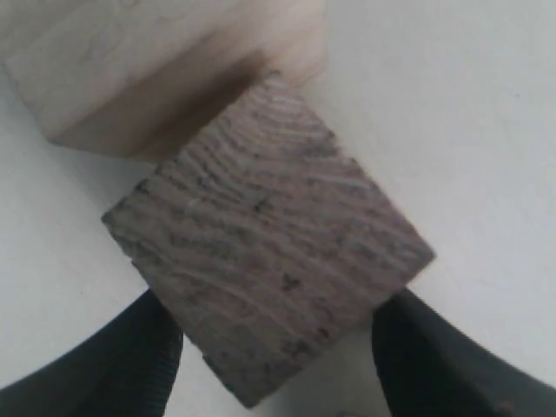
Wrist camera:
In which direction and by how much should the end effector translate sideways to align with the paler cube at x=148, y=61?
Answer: 0.9 in left, roughly.
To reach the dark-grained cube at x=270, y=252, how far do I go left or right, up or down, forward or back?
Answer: Should be 0.0 in left, 1.2 in up and 1.1 in back.
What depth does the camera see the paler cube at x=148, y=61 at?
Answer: 3.0 in or so.
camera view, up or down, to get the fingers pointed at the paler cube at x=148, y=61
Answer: That's a move up.
